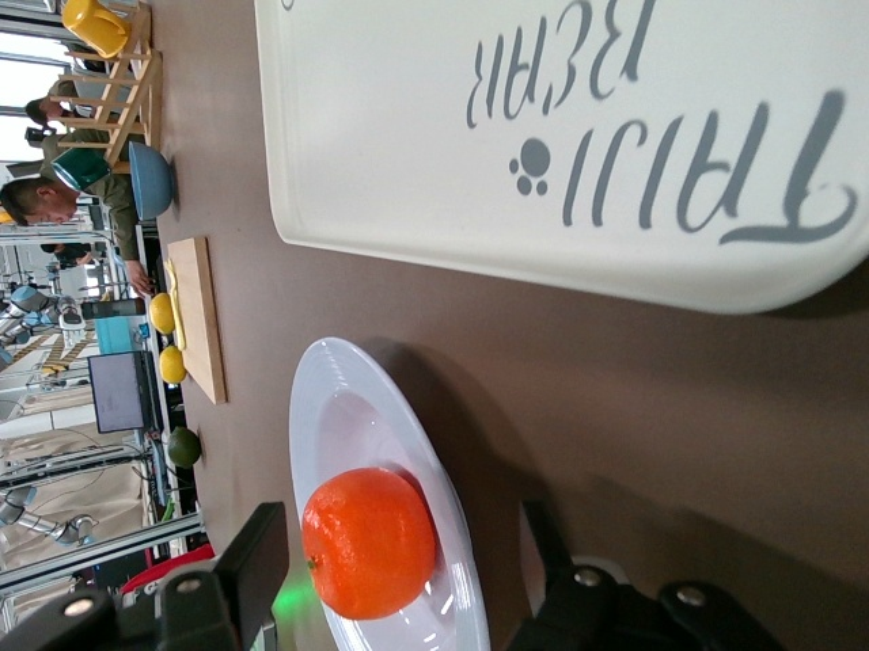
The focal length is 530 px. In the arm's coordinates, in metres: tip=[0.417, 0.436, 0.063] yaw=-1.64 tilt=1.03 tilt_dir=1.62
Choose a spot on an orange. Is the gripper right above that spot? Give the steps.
Orange: pixel (370, 541)
Spot straight below the gripper: (551, 466)
Offset right in the picture ≈ -0.066 m
Offset up in the picture ≈ -0.054 m
Picture right, in the arm's axes = (cos(yaw), sin(yaw)) = (cos(-1.64), sin(-1.64)) = (-0.069, -0.998)
Picture up, in the arm's axes = (-sin(yaw), cos(yaw)) = (0.998, -0.069)
Move = offset right · picture right + offset up · picture up = -0.066 · (-0.069, -0.998) + (-0.054) · (0.998, -0.069) = (-0.049, 0.070) m
Target = tip + move = (0.417, 0.436) + (-0.049, 0.070) = (0.368, 0.506) m
Length of the move = √((-0.049)² + 0.070²) = 0.085 m
Lined up (within 0.02 m)? 0.085 ≥ 0.02, so no
